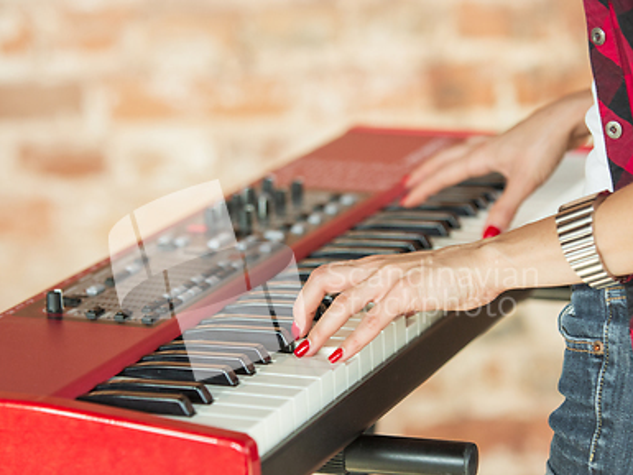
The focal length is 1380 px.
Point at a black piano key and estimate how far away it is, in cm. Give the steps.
Location: (158, 387)
Opposite edges: (96, 387), (211, 395)
Size in the image = √((211 - 96)² + (395 - 387)²) = 115 px
Real size ≈ 8.1 cm
Distance = focal length × real size / size in the image = 1380 × 8.1 / 115 = 97.2 cm
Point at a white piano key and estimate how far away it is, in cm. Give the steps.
Location: (235, 426)
Opposite edges: (170, 416), (272, 444)
Size in the image = √((272 - 170)² + (444 - 416)²) = 106 px
Real size ≈ 7.1 cm
Distance = focal length × real size / size in the image = 1380 × 7.1 / 106 = 92.4 cm
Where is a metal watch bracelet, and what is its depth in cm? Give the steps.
Location: (582, 240)
Opposite edges: (574, 201), (594, 288)
Size in the image = √((594 - 574)² + (288 - 201)²) = 89 px
Real size ≈ 6.4 cm
Distance = focal length × real size / size in the image = 1380 × 6.4 / 89 = 99.2 cm
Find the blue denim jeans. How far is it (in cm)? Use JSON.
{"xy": [594, 419], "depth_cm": 107.2}
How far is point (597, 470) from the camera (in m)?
1.068
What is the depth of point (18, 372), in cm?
100.3
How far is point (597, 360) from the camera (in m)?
1.066
